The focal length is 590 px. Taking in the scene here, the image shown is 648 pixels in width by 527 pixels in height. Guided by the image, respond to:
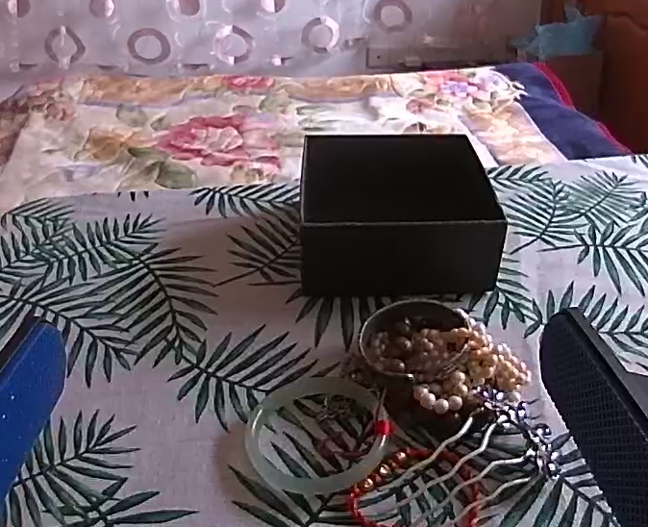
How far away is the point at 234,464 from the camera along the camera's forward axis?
28.1cm

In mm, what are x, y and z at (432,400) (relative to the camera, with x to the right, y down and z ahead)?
(54, 70, 289)

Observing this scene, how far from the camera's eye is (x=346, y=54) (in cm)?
218.1

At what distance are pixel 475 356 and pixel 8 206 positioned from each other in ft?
2.841

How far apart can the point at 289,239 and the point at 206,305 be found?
0.293ft

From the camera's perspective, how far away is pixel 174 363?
1.098ft

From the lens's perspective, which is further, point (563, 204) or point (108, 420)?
point (563, 204)

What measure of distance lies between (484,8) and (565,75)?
495 millimetres

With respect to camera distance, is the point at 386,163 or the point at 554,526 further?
the point at 386,163

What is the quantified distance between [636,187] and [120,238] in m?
0.450

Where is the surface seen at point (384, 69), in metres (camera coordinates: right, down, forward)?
(0.240, -0.754, 2.227)

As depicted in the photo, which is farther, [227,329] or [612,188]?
[612,188]

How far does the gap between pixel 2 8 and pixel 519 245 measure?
2.150m

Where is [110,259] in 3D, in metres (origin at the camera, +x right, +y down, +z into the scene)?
(-0.156, 0.000, 0.414)

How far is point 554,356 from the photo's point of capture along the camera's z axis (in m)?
0.111

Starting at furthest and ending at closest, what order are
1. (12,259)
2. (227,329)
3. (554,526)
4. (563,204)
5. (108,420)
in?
(563,204) → (12,259) → (227,329) → (108,420) → (554,526)

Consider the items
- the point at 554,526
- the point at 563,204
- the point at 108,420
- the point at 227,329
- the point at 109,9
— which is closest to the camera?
the point at 554,526

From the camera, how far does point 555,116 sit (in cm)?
131.4

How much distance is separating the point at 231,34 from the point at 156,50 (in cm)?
29.2

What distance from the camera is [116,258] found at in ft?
1.359

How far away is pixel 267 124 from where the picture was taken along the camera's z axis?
1.298m

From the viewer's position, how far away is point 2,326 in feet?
1.143

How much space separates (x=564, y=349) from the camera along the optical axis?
4.18 inches
